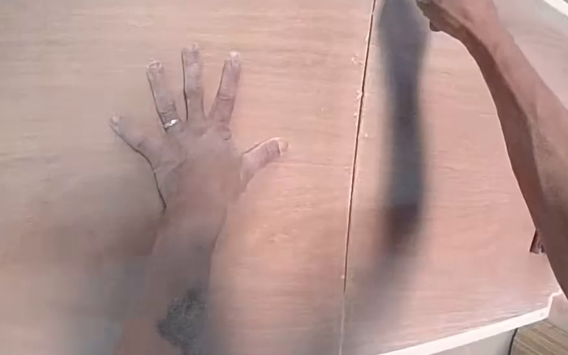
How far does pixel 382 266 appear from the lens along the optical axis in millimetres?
490

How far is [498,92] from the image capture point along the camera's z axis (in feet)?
0.972

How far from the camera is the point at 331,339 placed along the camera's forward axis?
0.474 metres

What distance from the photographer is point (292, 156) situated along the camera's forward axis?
16.81 inches

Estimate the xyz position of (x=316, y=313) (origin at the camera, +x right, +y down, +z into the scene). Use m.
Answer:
(0.037, 0.163, 0.462)

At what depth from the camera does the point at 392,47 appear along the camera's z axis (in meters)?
0.448

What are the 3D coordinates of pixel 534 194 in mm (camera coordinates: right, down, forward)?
(187, 7, 260)

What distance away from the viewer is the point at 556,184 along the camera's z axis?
235 mm

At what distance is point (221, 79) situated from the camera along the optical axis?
0.375 meters

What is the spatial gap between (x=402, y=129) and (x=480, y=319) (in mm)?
349

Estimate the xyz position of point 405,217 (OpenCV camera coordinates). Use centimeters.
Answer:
(15.4, 5.1, 49.3)

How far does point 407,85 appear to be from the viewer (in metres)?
0.467

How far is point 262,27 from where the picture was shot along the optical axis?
41.2 centimetres
